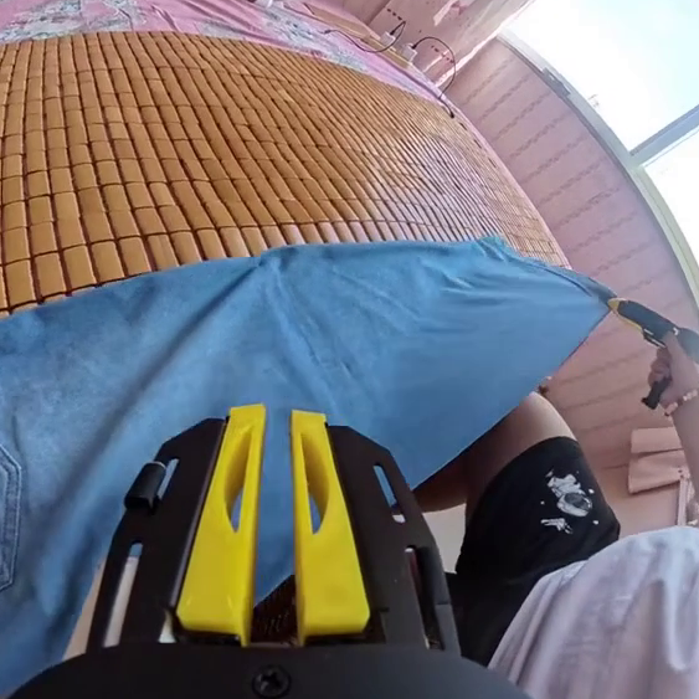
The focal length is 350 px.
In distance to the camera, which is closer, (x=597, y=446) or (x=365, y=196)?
(x=365, y=196)

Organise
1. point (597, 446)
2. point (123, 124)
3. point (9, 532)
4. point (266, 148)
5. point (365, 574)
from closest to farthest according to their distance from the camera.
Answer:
point (365, 574) → point (9, 532) → point (123, 124) → point (266, 148) → point (597, 446)

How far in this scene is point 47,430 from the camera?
138 mm

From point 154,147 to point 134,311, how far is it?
0.211 m

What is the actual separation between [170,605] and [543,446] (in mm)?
437

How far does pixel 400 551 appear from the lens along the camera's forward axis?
0.228 feet

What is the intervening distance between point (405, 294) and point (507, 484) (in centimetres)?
23.9

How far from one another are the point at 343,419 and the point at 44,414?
201 mm

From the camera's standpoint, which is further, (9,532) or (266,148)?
(266,148)

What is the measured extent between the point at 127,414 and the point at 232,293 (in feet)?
0.383

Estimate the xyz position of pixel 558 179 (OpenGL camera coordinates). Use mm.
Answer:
(839, 688, -1205)

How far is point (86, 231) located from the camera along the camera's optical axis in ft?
0.689

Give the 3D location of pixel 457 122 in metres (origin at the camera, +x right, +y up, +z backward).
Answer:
(0.337, 0.672, -0.918)

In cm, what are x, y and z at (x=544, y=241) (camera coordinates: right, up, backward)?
(50.8, 28.9, -83.4)

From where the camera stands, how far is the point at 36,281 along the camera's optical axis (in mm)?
174

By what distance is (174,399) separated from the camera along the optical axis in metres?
0.191

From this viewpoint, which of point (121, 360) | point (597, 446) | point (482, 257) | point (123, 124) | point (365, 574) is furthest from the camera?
point (597, 446)

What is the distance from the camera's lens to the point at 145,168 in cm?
26.9

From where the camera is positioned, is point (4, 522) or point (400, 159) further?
point (400, 159)

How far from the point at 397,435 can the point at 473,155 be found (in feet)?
2.746

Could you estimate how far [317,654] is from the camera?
4.2 cm

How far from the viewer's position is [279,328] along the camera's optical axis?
26.1 cm

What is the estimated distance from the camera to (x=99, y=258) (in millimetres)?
207
